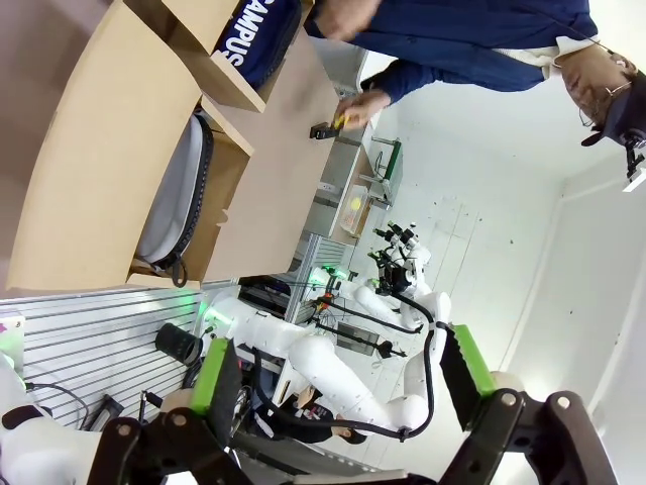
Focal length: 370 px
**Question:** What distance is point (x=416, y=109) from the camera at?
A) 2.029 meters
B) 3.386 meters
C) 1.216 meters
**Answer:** B

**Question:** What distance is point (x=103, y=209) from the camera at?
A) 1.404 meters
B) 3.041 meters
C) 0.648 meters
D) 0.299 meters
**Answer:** D

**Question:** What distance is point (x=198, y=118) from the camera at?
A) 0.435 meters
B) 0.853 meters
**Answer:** A

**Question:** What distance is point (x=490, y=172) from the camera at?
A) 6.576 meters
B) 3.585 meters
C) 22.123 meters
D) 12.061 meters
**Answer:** B

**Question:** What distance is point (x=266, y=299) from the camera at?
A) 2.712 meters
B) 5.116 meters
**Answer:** A

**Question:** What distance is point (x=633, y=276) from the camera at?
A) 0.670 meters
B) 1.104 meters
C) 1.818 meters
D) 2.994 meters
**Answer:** C

